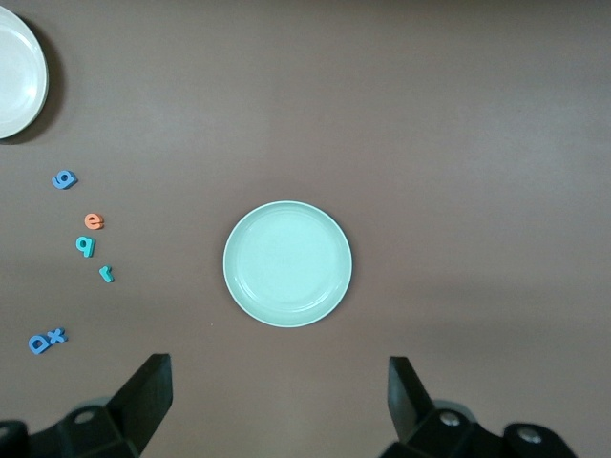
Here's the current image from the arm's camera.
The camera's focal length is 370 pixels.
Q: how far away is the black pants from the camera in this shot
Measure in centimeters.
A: This photo doesn't show any black pants.
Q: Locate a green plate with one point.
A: x=287, y=263
